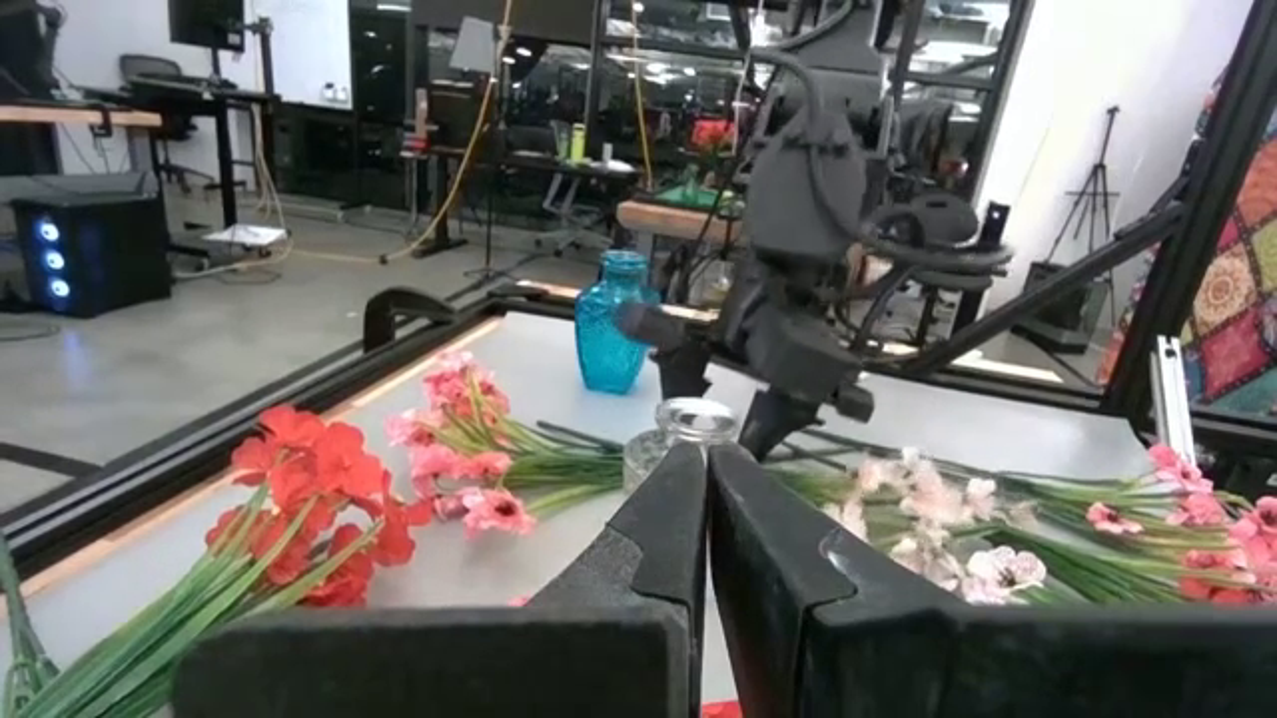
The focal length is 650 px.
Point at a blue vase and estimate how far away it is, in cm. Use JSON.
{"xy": [623, 365], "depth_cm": 62.7}
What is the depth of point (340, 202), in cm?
479.3
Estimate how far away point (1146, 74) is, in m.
4.148
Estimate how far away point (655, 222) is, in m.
2.126
